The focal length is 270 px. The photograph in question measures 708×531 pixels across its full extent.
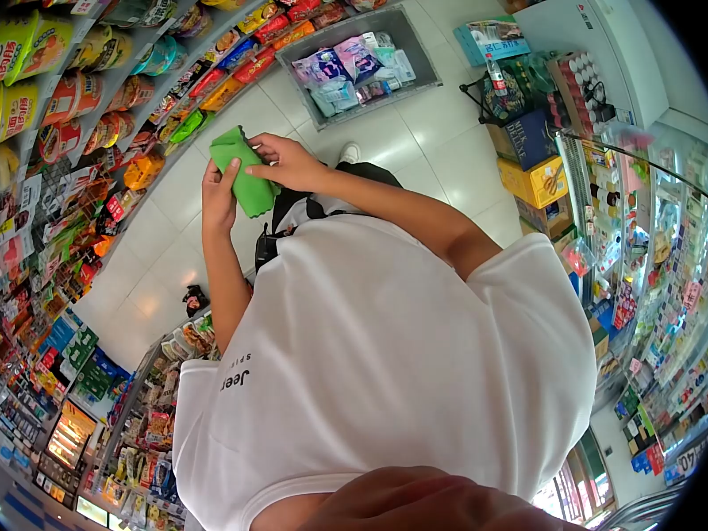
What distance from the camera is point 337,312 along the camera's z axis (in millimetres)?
241

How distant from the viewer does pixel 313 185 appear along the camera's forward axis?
0.378 metres

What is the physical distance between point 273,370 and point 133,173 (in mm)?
1426

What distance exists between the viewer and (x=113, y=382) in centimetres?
189.4

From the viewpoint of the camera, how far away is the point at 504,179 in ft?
4.583

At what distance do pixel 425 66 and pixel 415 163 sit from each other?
566mm

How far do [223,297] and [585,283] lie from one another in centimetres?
223.8

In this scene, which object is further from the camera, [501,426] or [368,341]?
[368,341]

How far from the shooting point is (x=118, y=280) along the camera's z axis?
5.230 feet

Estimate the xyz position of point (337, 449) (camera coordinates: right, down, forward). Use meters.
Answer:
(-0.008, 0.124, 0.153)

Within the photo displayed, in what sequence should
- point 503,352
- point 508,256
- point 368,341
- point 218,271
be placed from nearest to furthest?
1. point 503,352
2. point 368,341
3. point 508,256
4. point 218,271

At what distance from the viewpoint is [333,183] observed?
0.377m

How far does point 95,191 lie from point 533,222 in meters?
2.472

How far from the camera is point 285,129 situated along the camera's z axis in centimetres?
128.6

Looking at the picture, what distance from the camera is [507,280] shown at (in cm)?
23.8

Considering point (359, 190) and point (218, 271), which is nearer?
point (359, 190)

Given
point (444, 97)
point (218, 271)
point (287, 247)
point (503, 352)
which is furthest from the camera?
point (444, 97)

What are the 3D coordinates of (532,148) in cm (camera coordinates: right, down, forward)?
(86.9, -55.6, 100.6)

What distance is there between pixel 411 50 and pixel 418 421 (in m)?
1.334

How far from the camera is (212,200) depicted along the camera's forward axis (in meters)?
0.398

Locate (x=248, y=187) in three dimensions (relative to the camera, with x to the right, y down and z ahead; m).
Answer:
(-0.171, -0.129, 0.411)

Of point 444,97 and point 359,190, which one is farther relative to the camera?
point 444,97

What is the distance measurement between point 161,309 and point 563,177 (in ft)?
9.519
